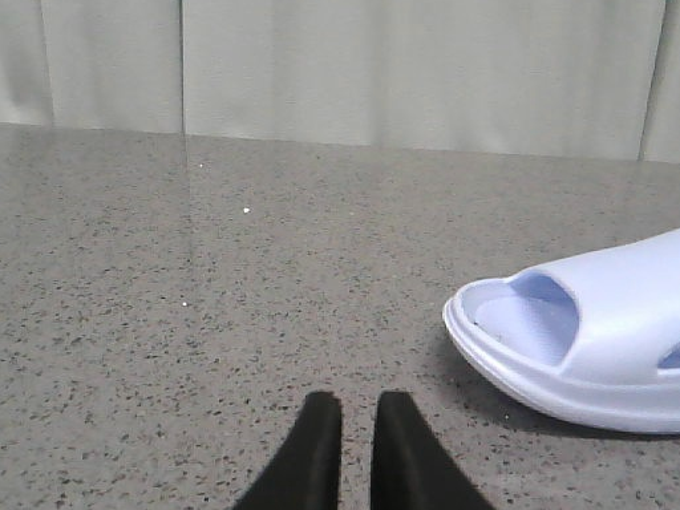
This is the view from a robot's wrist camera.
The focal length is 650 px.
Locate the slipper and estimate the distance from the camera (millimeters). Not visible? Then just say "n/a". (626, 340), 245 mm
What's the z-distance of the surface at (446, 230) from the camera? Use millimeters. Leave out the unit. 435
